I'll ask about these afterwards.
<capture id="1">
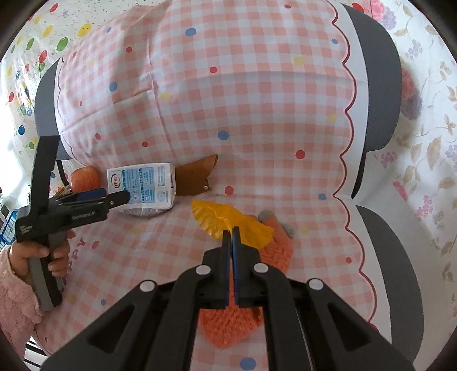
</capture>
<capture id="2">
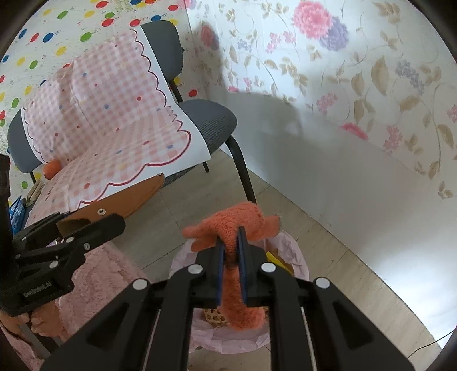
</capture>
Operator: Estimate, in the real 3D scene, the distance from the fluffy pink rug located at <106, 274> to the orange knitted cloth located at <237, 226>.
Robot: 234 millimeters
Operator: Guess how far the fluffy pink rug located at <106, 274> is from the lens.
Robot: 201 millimeters
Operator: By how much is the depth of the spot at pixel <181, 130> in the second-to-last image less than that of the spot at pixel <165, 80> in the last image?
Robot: 228 millimeters
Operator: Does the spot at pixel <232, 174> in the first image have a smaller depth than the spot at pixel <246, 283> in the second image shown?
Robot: no
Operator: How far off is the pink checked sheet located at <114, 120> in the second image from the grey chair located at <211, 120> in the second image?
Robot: 405 millimeters
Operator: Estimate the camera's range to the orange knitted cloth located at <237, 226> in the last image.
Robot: 115 millimeters
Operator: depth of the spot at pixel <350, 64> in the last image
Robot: 231 millimeters
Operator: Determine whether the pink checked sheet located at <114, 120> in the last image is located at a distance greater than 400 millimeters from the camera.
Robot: yes
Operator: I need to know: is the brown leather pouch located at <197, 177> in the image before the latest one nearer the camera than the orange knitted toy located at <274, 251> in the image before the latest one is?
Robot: no
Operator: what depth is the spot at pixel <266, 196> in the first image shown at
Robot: 281 millimeters
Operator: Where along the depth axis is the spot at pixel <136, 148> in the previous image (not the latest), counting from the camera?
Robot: 257 millimeters
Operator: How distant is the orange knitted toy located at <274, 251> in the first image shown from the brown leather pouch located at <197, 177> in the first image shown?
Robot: 166 millimeters
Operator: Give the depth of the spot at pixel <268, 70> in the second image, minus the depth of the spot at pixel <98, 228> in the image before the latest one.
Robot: 207 millimeters
